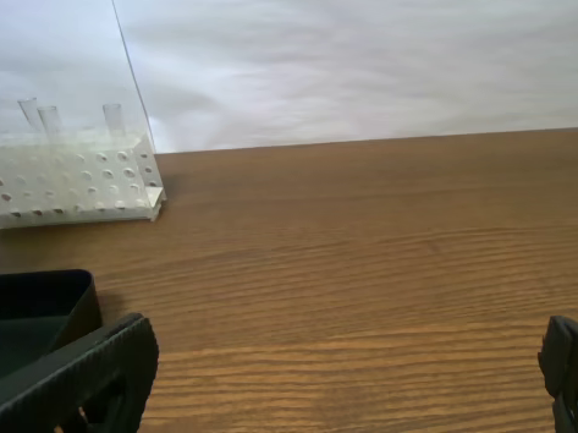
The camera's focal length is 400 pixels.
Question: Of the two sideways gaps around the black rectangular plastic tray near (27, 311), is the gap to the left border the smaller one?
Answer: Yes

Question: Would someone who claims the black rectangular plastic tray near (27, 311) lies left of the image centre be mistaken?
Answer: No

